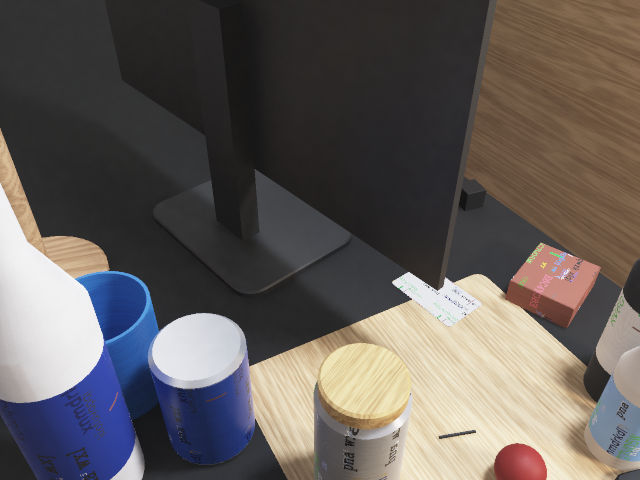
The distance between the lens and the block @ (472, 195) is 0.753 m.
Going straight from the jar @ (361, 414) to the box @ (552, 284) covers 0.336 m.
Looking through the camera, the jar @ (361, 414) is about 0.367 m away.
